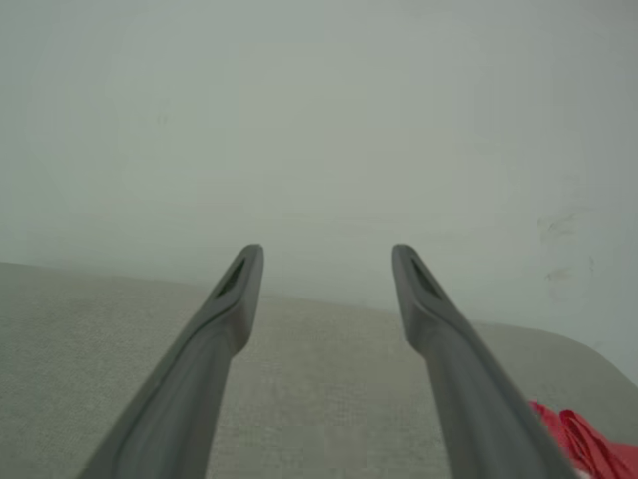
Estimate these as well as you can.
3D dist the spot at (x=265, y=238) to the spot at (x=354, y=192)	199 millimetres
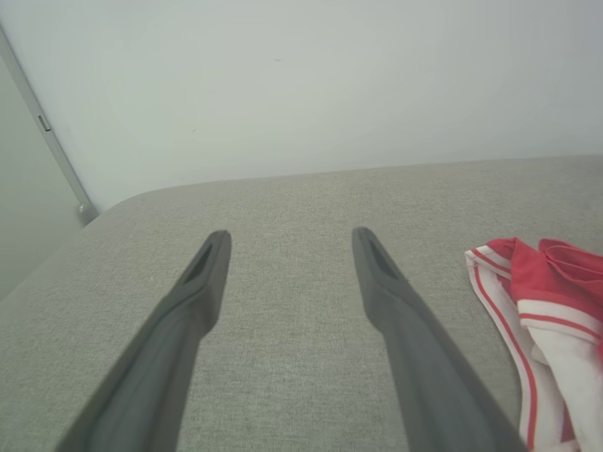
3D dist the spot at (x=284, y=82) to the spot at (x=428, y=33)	280 millimetres
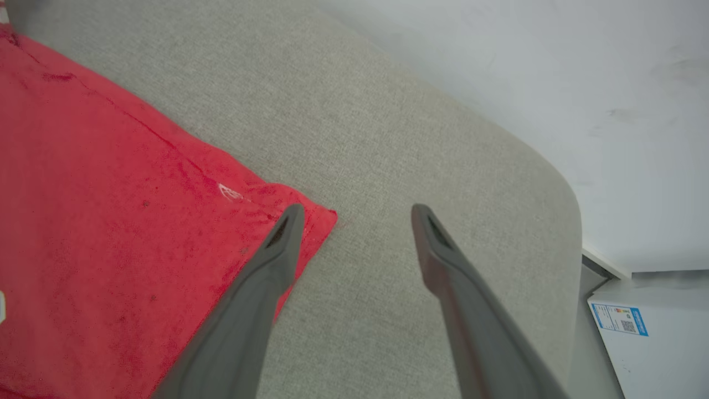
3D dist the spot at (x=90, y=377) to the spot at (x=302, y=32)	321 millimetres
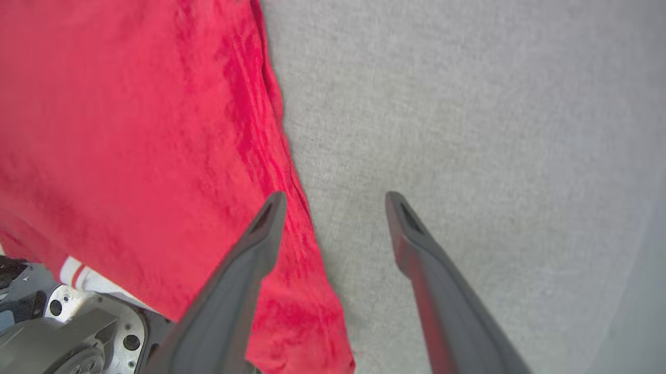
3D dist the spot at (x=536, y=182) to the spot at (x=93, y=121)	311 millimetres
